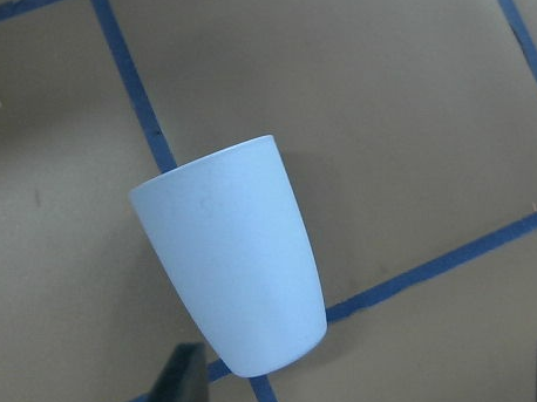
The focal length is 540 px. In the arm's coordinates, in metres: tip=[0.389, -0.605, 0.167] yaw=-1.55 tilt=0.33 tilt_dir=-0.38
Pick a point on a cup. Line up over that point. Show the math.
Cup: at (221, 218)
Going straight down, the gripper lands at: (324, 317)
Gap right in the picture ~ -0.050 m
Gap up in the picture ~ 0.047 m
Picture right, in the arm's axes = (cos(yaw), sin(yaw)) = (cos(-1.55), sin(-1.55)) = (0.021, -1.000)
Picture up, in the arm's axes = (-sin(yaw), cos(yaw)) = (1.000, 0.021)
Move = gap right * picture right + gap up * picture up = -0.050 * (0.021, -1.000) + 0.047 * (1.000, 0.021) = (0.046, 0.051) m
Target = tip + move = (0.389, -0.605) + (0.046, 0.051) = (0.435, -0.554) m
Length of the move = sqrt(0.046**2 + 0.051**2) = 0.069 m
Lined up before the move (within 0.02 m)? 0.069 >= 0.02, so no
